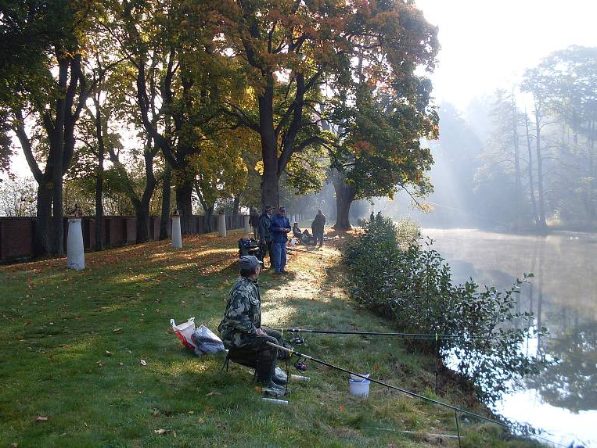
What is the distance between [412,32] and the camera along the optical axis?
53.6ft

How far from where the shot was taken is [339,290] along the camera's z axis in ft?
48.2

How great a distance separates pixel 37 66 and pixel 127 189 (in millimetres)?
18241

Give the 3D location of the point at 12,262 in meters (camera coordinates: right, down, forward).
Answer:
(-11.55, 1.55, 20.51)

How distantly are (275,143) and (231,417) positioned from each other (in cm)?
1366

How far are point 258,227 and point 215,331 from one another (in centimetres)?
656

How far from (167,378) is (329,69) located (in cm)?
1354

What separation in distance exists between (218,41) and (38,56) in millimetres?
6089

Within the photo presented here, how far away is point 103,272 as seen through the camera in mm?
13866

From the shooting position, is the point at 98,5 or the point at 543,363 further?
the point at 98,5

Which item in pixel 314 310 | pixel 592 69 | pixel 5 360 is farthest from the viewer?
pixel 592 69

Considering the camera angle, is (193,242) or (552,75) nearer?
(193,242)

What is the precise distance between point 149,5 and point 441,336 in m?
13.3

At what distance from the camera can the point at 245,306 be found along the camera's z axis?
560 cm

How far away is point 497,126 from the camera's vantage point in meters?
69.6

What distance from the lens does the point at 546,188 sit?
6186 centimetres

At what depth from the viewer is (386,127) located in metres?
16.3

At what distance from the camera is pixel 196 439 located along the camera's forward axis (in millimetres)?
4492

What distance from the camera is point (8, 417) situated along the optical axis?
4584mm

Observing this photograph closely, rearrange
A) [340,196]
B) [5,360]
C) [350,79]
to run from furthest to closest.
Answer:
[340,196] > [350,79] > [5,360]

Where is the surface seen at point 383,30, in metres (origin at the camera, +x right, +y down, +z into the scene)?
(2.67, -6.05, 15.92)

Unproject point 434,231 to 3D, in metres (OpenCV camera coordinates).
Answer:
(14.87, 0.85, 55.58)

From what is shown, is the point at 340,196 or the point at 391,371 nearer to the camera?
the point at 391,371
